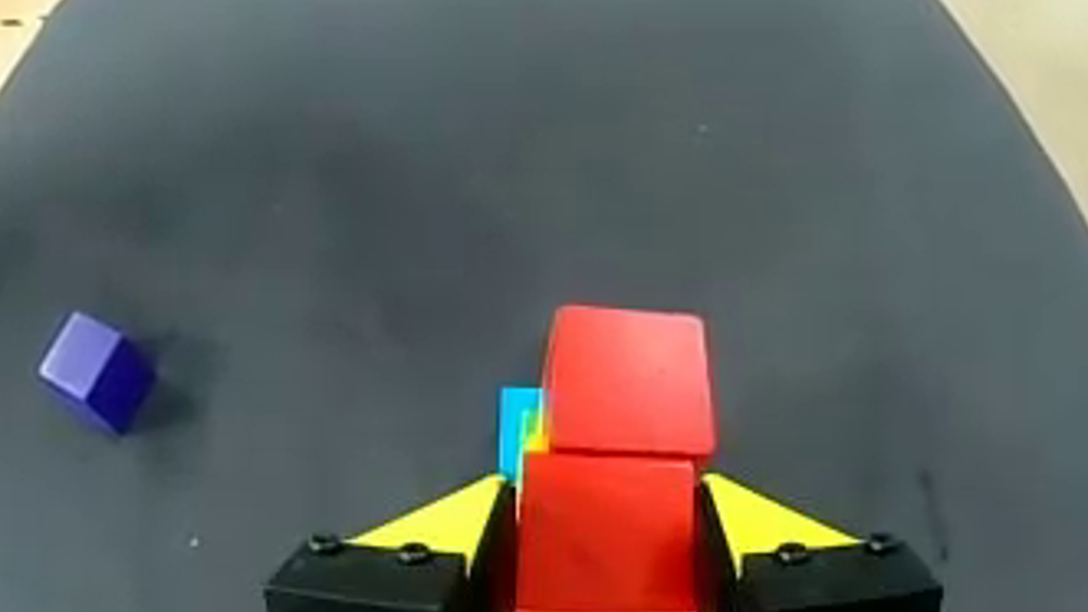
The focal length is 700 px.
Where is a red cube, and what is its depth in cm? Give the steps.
Location: (626, 373)
Edges: (545, 377), (709, 389)
Size in the image = √((709 - 545)² + (389 - 377)²) = 164 px
Real size ≈ 2.8 cm
Distance from the camera = focal length · real size / size in the image = 700 · 2.8 / 164 = 12.0 cm
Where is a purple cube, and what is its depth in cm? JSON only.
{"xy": [93, 363], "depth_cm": 19.0}
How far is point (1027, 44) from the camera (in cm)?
207.4
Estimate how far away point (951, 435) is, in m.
0.256
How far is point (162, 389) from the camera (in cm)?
22.0
